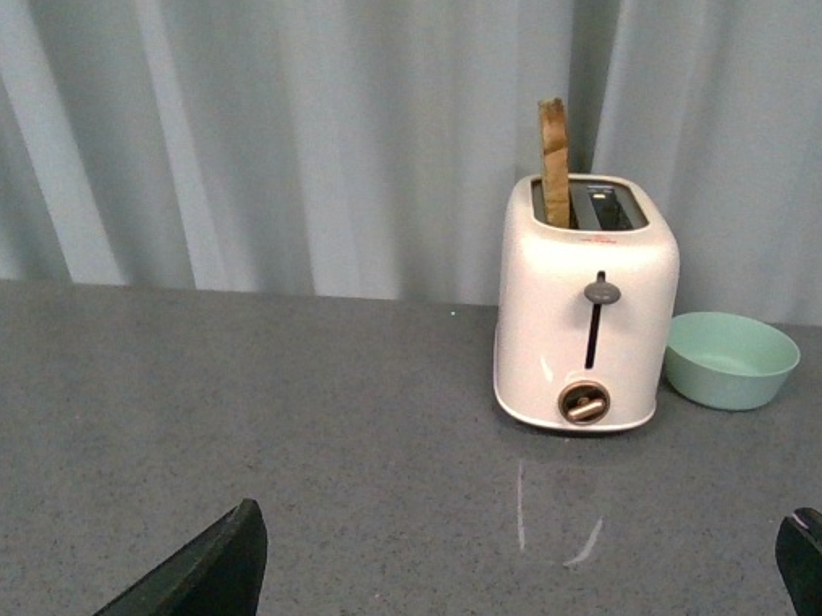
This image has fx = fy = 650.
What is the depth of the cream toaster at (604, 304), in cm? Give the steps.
Real size ≈ 12.8 cm
Endpoints: (500, 296), (673, 310)
Apparent size = √((673 − 500)² + (310 − 296)²) = 174 px
Depth = focal length × real size ÷ apparent size = 650 × 12.8 ÷ 174 = 47.8 cm
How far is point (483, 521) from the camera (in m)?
0.45
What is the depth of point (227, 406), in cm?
56.6
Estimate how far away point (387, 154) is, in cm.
66.8
